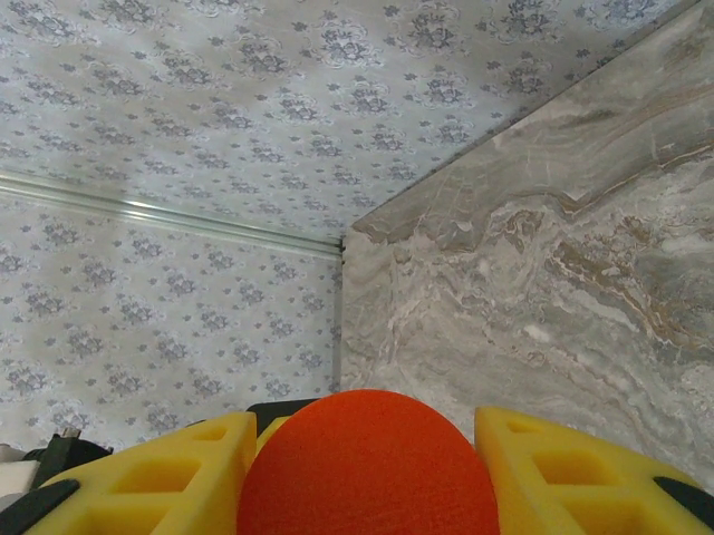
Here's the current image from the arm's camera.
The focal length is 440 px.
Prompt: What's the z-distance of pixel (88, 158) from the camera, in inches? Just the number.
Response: 25.1

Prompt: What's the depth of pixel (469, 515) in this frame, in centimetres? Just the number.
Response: 7.3

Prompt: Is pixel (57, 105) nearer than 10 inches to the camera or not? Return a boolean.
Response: False

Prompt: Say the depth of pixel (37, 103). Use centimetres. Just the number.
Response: 51.9

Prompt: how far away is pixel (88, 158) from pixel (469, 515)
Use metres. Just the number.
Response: 0.731

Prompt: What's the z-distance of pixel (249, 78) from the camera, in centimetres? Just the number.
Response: 47.9

